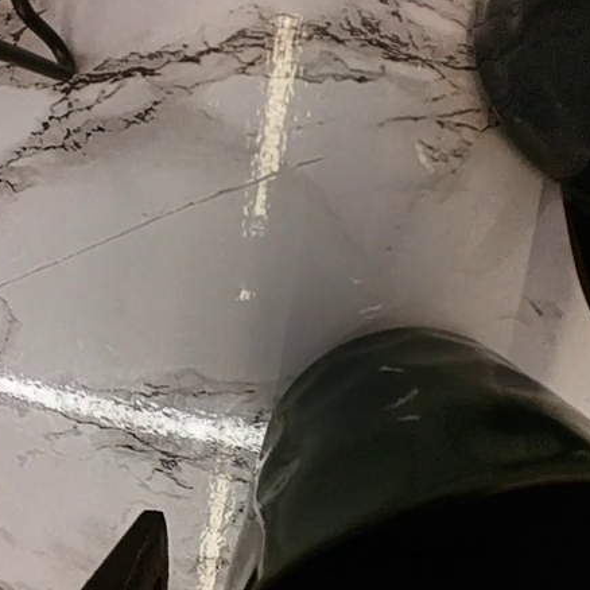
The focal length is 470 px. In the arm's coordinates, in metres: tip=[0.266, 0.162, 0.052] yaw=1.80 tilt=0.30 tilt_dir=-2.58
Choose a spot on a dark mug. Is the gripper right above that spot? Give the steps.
Dark mug: at (585, 55)
Spot straight below the gripper: (266, 438)
Error right in the picture ≈ 0.063 m
Error up in the picture ≈ 0.099 m
Picture right, in the arm's axes = (cos(yaw), sin(yaw)) = (cos(1.80), sin(1.80)) = (-0.227, 0.974)
Picture up, in the arm's axes = (-sin(yaw), cos(yaw)) = (-0.974, -0.227)
Move = error right × picture right + error up × picture up = 0.063 × (-0.227, 0.974) + 0.099 × (-0.974, -0.227) = (-0.111, 0.039) m
New position = tip + move = (0.266, 0.162) + (-0.111, 0.039) = (0.155, 0.201) m
Distance to move = √((-0.111)² + 0.039²) = 0.118 m
Lined up (within 0.02 m)? 0.118 ≥ 0.02, so no
